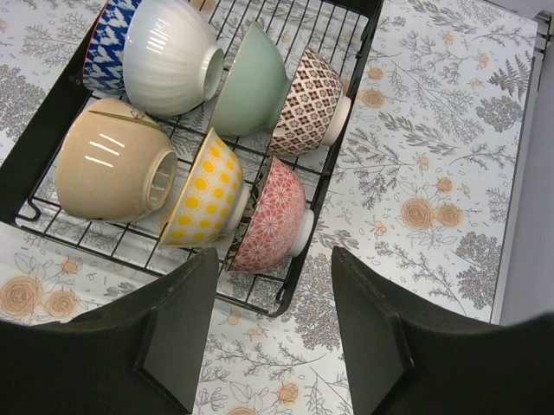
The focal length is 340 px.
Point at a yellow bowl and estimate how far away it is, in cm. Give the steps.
Position in the image: (209, 209)
Endpoints: (192, 246), (233, 152)
Apparent span = sqrt((233 - 192)^2 + (246 - 152)^2) = 103 px
Physical span ≈ 9.0 cm
Distance = focal length * physical span / apparent span = 340 * 9.0 / 103 = 29.7 cm
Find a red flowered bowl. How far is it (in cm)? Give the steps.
Position in the image: (273, 231)
Endpoints: (258, 271), (295, 173)
Apparent span = sqrt((295 - 258)^2 + (271 - 173)^2) = 105 px
Physical span ≈ 9.0 cm
Distance = focal length * physical span / apparent span = 340 * 9.0 / 105 = 29.1 cm
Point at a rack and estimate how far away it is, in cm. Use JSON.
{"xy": [339, 30], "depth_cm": 46.1}
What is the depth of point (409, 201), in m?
0.411
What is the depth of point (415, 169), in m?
0.422
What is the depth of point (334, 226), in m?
0.393
